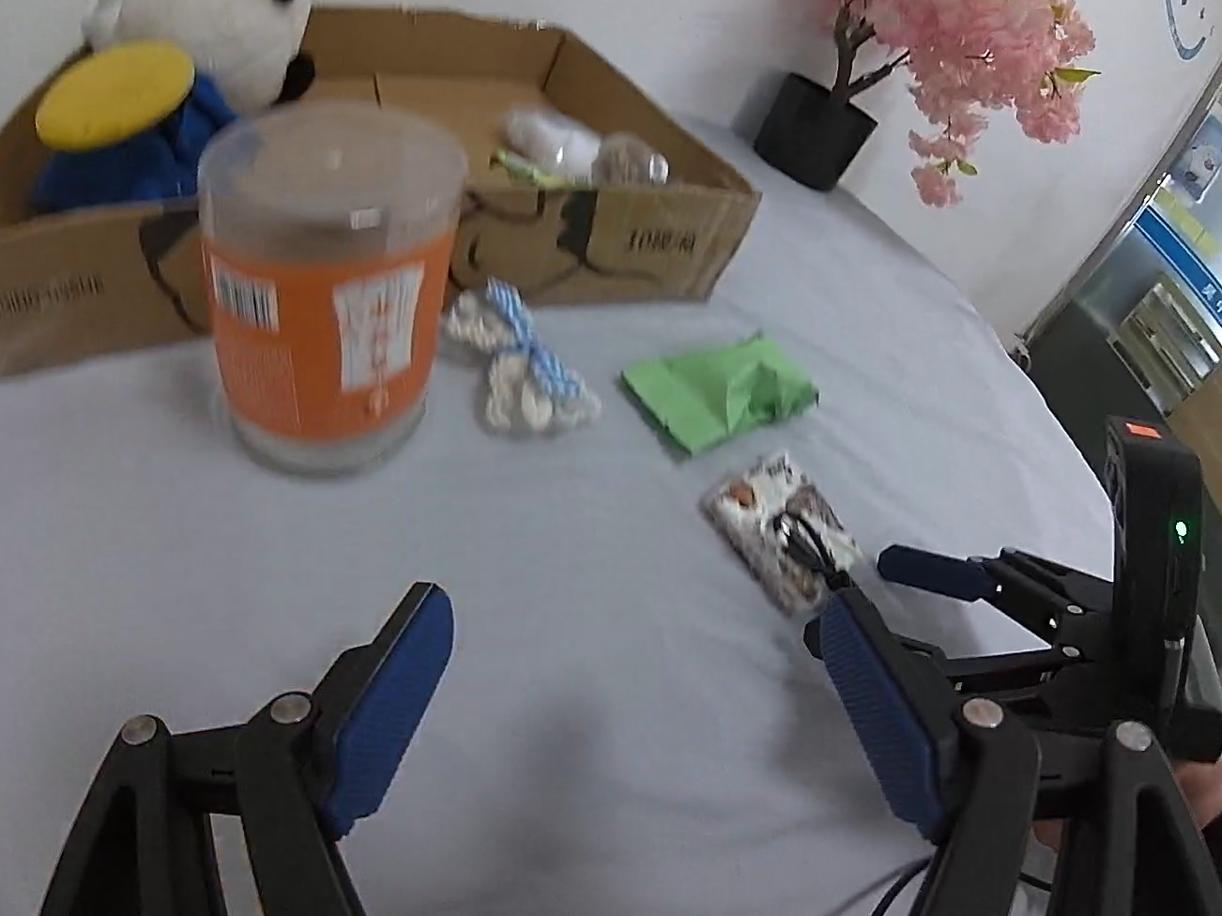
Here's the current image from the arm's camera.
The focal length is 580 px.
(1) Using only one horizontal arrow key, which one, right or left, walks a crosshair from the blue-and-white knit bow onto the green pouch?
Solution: right
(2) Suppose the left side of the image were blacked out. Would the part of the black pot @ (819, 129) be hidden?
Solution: no
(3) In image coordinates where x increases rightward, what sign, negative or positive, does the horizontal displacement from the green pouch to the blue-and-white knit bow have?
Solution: negative
